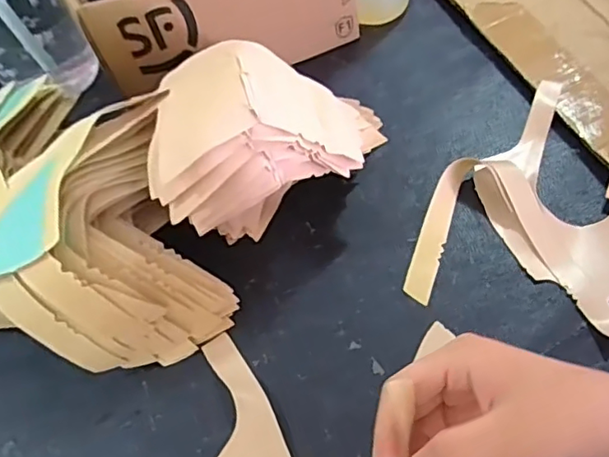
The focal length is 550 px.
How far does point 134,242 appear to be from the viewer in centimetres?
38.7

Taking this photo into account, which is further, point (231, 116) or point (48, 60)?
point (48, 60)

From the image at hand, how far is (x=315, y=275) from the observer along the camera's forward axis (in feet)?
1.322

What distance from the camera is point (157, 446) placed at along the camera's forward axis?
1.159ft

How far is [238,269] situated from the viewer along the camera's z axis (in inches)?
16.34

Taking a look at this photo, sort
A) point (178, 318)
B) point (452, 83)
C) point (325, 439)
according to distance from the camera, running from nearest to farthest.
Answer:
1. point (325, 439)
2. point (178, 318)
3. point (452, 83)

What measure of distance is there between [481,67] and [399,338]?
26.8 cm

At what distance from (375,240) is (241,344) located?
120 mm

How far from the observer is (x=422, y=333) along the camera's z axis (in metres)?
0.362

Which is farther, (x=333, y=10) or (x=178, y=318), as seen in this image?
(x=333, y=10)

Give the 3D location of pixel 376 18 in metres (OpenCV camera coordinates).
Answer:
(0.070, -0.185, 0.531)

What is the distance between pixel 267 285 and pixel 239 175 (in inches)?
3.36

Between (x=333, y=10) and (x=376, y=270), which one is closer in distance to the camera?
(x=376, y=270)

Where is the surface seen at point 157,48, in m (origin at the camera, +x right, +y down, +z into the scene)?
(-0.099, -0.125, 0.463)

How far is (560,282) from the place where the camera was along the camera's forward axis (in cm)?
35.9

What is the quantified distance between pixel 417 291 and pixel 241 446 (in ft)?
0.502

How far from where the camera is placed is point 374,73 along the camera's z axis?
1.666ft

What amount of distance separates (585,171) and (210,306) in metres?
0.298

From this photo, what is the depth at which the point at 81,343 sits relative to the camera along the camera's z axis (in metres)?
0.361

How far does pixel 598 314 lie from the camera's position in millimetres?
337

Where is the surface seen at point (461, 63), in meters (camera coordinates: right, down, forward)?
(0.142, -0.145, 0.502)

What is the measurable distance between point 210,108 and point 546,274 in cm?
23.9

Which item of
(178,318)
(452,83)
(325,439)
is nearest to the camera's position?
(325,439)
